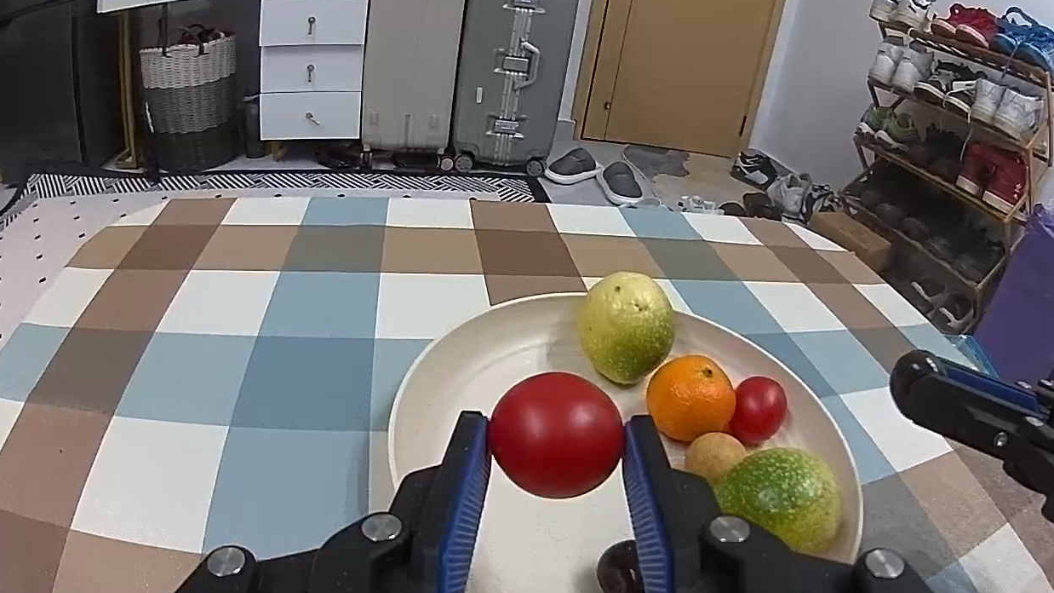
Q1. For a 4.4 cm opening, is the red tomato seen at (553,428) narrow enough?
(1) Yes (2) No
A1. (1) Yes

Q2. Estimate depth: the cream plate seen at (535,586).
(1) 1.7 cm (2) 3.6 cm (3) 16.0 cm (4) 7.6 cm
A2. (3) 16.0 cm

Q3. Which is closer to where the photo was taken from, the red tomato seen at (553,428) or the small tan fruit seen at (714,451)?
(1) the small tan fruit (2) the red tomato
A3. (2) the red tomato

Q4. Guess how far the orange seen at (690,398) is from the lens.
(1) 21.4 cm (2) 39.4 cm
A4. (1) 21.4 cm

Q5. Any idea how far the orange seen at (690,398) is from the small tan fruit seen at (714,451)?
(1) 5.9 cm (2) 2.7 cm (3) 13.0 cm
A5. (2) 2.7 cm

